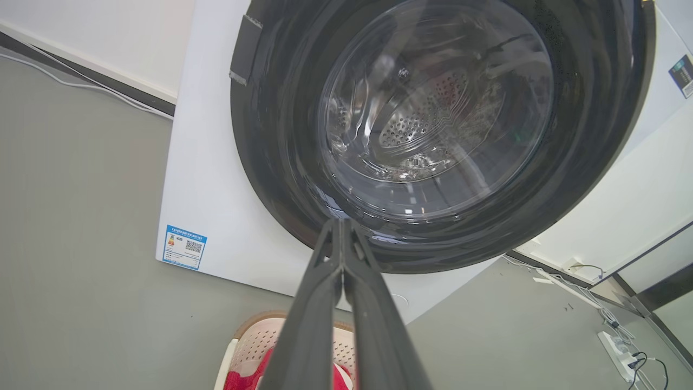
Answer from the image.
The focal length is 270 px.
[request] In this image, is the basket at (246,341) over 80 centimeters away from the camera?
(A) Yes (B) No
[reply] (B)
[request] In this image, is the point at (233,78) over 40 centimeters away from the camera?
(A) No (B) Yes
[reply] (A)
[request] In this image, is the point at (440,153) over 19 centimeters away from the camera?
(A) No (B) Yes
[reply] (B)
